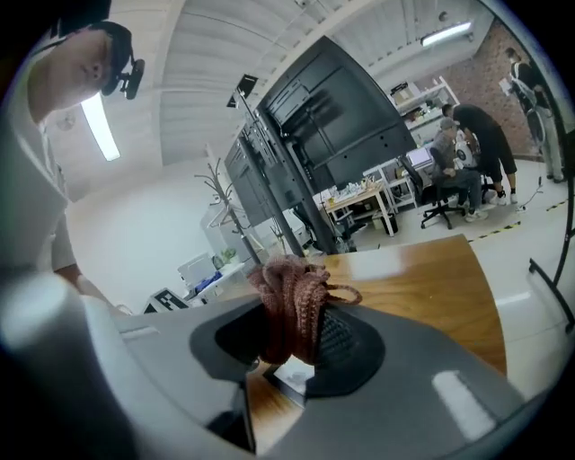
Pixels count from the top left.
what depth is the point at (269, 199) at 69.3 centimetres.
Not the pixel distance, the real one: how far is the point at (353, 113) from the cloth at pixel (292, 306)? 63.0 centimetres.
Need depth of the cloth at pixel (292, 306) from the camera. 8.7 centimetres.
I'd like the distance from the camera to the point at (216, 235). 169.3 centimetres.
How far is the point at (316, 291) away from the point at (265, 171)? 78.7 centimetres.
